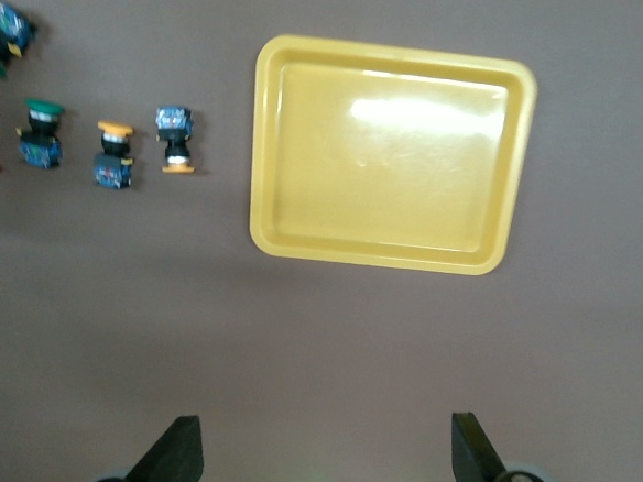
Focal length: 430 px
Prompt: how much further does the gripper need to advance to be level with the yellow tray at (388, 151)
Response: about 40.6 centimeters

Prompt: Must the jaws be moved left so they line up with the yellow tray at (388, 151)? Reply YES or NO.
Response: NO

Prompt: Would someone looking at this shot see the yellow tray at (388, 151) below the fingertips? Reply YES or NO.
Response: NO

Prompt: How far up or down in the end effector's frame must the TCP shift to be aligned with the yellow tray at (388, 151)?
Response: 16.1 centimeters up

